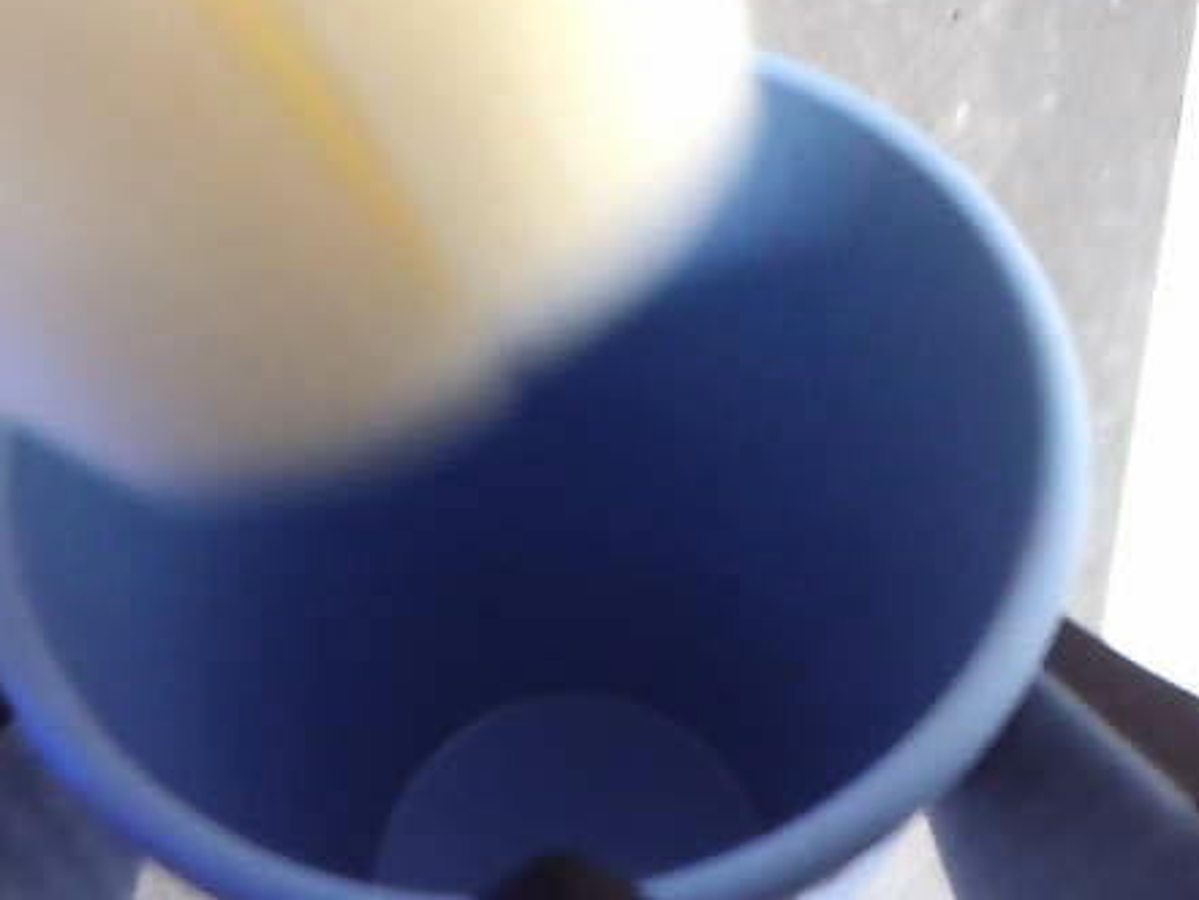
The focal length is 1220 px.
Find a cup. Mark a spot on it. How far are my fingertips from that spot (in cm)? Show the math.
Where the fingertips would meet: pixel (542, 545), depth ≈ 13.4 cm
Cup: pixel (719, 599), depth ≈ 14.1 cm
Forward = object depth − fingertip depth = 14.1 − 13.4 = 0.7 cm
Right of the fingertips ≈ 2.0 cm
Down from the fingertips ≈ 0.8 cm
Total distance = √(forward² + right² + down²) = √(0.7² + 2.0² + 0.8²) = 2.3 cm
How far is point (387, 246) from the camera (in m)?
0.09
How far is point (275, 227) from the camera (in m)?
0.09
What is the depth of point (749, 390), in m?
0.12
